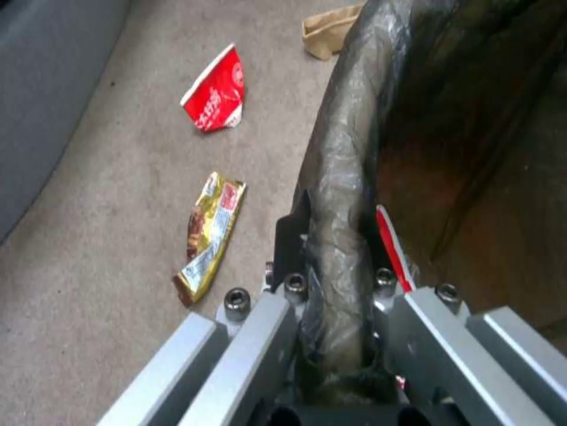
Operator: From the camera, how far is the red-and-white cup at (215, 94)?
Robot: 611 millimeters
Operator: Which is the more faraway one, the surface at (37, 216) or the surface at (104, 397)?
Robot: The surface at (37, 216)
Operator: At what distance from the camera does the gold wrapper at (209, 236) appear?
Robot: 480 millimeters
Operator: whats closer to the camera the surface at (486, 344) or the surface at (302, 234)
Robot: The surface at (486, 344)
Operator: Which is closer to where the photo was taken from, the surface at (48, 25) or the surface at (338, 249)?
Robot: The surface at (338, 249)
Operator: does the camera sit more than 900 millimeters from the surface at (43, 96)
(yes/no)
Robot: No
